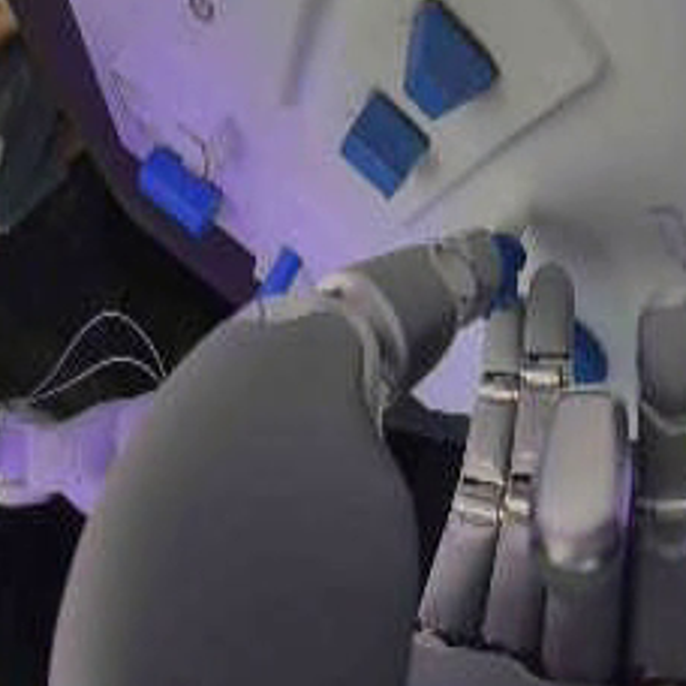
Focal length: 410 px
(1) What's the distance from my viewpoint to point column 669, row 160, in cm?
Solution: Looks like 8.2 cm.
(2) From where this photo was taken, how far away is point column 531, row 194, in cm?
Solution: Somewhere near 12.3 cm.
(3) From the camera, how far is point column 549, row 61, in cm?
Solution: 8.1 cm, roughly.
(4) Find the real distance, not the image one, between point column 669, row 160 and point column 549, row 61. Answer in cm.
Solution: ~3.9 cm
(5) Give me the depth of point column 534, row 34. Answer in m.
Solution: Depth: 0.079 m.
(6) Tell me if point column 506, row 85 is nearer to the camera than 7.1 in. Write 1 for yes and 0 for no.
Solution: 1
